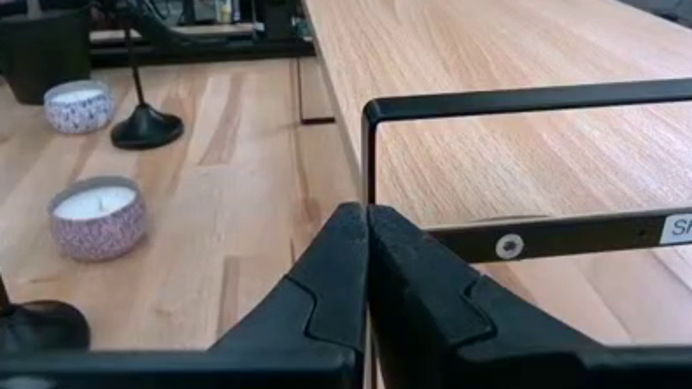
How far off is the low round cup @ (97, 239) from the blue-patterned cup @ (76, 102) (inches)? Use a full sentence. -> In the real scene, the blue-patterned cup @ (76, 102) and the low round cup @ (97, 239) are separated by 8.6 inches, point to point.
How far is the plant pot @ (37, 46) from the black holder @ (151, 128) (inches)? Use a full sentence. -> The distance from the plant pot @ (37, 46) to the black holder @ (151, 128) is 6.7 inches.
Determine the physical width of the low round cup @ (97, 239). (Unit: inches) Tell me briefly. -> In reality, the low round cup @ (97, 239) is 2.3 inches wide.
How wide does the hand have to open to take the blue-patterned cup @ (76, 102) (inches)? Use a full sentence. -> The physical width of the blue-patterned cup @ (76, 102) comes out to 2.4 inches.
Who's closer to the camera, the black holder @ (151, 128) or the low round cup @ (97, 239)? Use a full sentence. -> In this photo, of the black holder @ (151, 128) and the low round cup @ (97, 239), the one closer to the camera is the low round cup.
